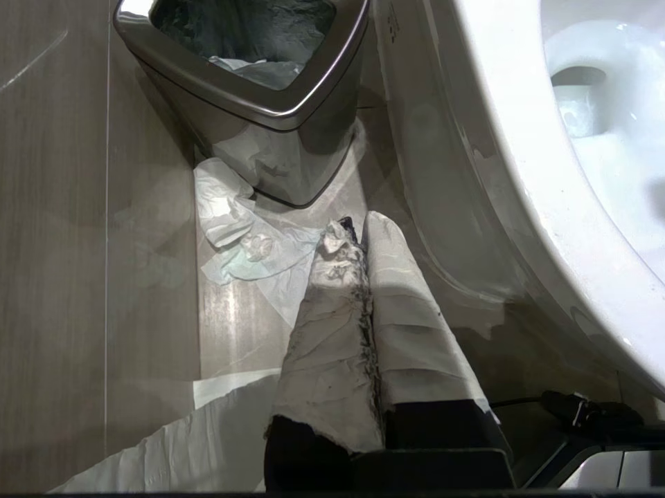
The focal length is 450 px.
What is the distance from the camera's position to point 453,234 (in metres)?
0.671

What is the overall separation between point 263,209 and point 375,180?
0.627 ft

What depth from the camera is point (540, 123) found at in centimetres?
30.3

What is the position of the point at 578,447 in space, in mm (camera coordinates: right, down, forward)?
(232, 188, 435)

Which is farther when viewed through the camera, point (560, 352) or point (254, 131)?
point (560, 352)

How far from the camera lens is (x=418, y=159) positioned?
692mm

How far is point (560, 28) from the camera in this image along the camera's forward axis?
46.3 centimetres

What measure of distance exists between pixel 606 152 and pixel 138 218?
1.678ft

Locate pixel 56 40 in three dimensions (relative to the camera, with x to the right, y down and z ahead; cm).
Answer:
(-23.2, -17.6, 37.5)

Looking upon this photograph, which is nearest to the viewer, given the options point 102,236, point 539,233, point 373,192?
point 539,233

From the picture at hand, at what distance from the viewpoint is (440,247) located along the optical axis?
2.308 feet

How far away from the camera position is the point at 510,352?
0.673 meters

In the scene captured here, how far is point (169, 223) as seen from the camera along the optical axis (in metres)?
0.600

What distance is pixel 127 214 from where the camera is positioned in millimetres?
478

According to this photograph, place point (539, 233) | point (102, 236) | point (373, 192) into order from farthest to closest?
point (373, 192) → point (102, 236) → point (539, 233)

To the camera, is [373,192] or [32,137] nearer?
[32,137]

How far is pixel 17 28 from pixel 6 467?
0.306 m

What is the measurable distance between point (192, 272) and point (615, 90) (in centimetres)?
58.8

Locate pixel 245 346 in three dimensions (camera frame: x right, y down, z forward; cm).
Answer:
(-13.0, 14.6, 67.4)

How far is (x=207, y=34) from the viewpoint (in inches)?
22.13

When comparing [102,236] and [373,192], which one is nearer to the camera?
[102,236]

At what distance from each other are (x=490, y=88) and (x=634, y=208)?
0.840ft

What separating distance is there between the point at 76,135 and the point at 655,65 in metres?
0.572
